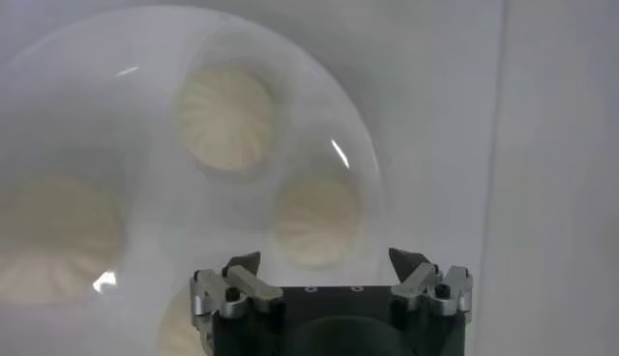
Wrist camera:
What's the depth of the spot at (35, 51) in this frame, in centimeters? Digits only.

21.3

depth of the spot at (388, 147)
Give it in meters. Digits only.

0.348

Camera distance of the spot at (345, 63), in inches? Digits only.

12.8

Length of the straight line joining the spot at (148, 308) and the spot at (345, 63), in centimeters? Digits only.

28.3

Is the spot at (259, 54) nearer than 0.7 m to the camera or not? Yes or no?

yes

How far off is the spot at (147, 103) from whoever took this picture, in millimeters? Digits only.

244

